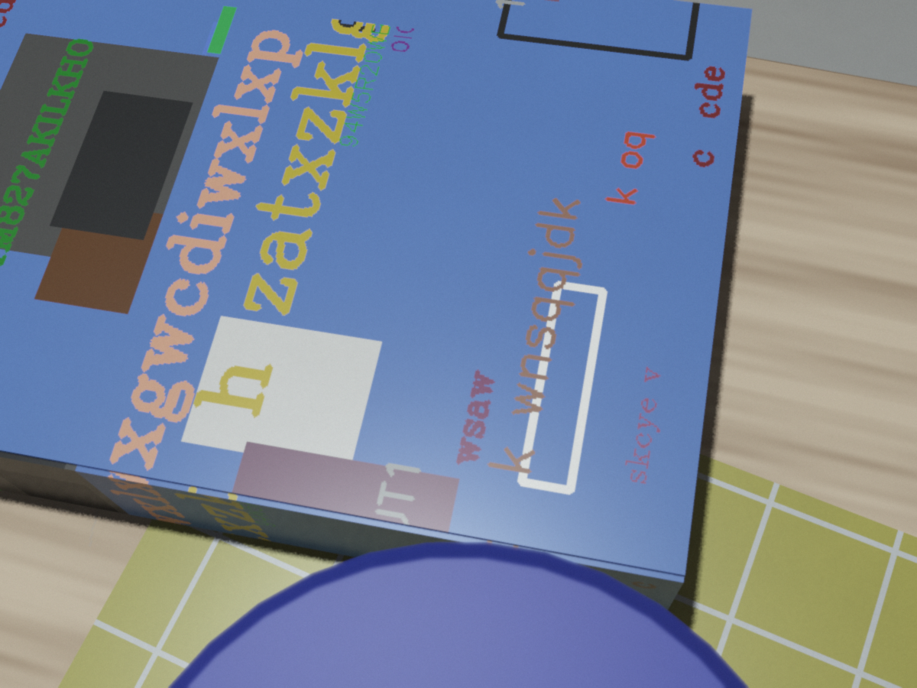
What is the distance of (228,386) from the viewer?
19.7 cm

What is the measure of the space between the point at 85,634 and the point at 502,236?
110mm

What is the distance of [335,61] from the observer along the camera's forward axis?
8.88 inches

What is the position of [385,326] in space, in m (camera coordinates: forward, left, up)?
(0.200, 0.013, 0.003)

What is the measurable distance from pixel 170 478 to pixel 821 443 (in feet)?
0.408

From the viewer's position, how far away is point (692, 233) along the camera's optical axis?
20.4 cm

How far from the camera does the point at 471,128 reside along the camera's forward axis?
0.217m

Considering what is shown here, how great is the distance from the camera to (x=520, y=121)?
21.7cm

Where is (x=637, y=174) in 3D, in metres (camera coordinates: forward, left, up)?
(0.210, -0.034, 0.032)

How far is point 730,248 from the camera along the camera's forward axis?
0.236 m

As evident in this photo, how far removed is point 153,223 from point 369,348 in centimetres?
5.1

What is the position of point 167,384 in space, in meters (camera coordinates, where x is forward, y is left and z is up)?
(0.198, 0.052, -0.007)

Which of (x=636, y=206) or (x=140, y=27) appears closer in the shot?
(x=636, y=206)

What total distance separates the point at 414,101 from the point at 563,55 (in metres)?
0.032

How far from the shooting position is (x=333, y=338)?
0.200m

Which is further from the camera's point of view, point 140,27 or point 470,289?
point 140,27

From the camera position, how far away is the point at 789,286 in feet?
0.759

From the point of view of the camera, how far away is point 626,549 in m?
0.181

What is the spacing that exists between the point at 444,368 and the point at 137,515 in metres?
0.072

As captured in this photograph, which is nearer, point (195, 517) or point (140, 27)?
point (195, 517)

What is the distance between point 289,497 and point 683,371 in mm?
72
